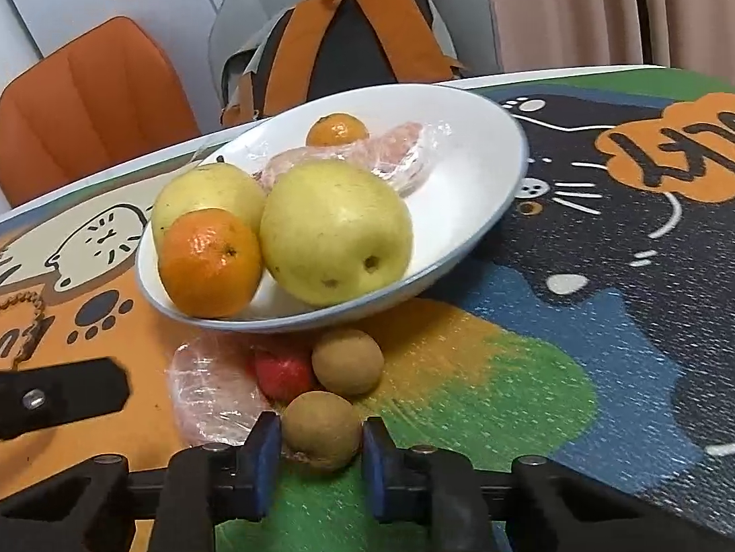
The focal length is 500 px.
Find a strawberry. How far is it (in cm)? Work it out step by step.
Location: (282, 377)
Edge pixels: (257, 383), (310, 365)
Apparent size = sqrt((310 - 257)^2 + (383 - 365)^2) = 56 px
Real size ≈ 2.1 cm
Depth = focal length * real size / apparent size = 500 * 2.1 / 56 = 18.8 cm
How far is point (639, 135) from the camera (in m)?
0.245
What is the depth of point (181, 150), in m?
0.468
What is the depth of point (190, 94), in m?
1.017
